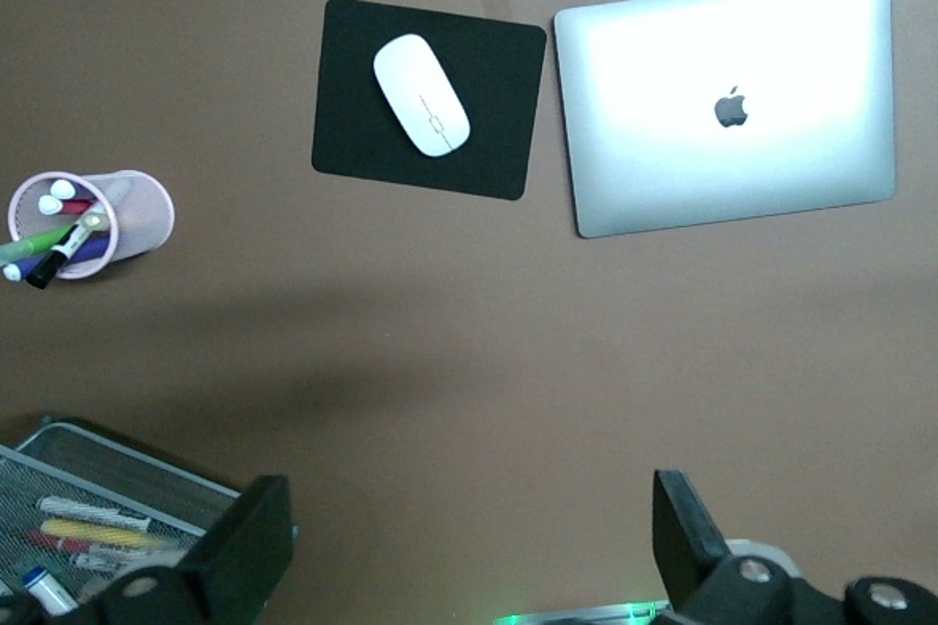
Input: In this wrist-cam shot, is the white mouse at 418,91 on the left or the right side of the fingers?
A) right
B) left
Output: B
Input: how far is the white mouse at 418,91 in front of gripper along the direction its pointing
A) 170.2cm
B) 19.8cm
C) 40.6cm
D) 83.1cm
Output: C
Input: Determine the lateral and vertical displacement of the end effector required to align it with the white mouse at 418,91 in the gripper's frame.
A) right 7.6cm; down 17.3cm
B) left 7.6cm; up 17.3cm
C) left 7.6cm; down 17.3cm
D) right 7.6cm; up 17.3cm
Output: B
